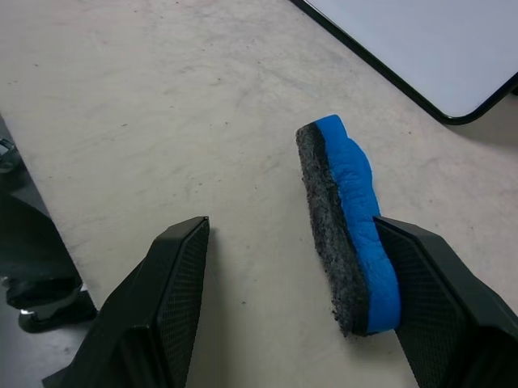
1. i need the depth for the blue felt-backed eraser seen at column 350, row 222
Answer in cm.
9.3 cm or so.
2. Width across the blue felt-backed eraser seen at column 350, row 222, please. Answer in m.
The blue felt-backed eraser seen at column 350, row 222: about 0.019 m.
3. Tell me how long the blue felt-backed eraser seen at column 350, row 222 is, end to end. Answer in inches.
It measures roughly 2.8 in.
